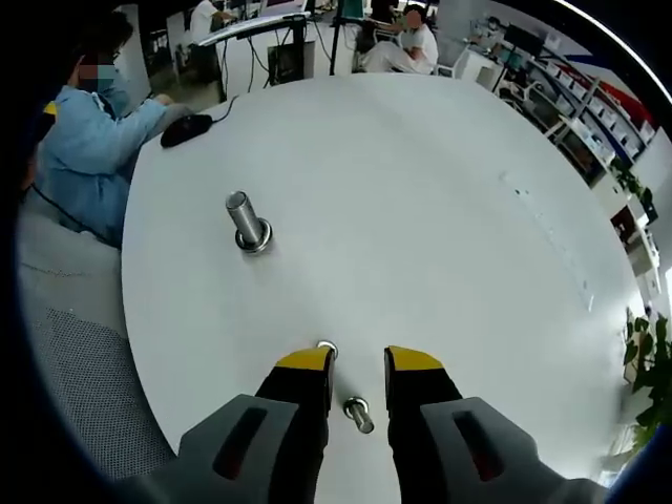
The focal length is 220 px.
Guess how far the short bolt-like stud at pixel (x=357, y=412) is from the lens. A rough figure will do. Approximately 12 cm.
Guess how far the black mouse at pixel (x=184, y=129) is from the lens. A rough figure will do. Approximately 26 cm.
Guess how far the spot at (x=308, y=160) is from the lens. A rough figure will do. Approximately 26 cm.
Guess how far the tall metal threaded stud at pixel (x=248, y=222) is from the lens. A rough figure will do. Approximately 16 cm.
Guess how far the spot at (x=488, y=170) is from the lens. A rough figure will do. Approximately 31 cm.
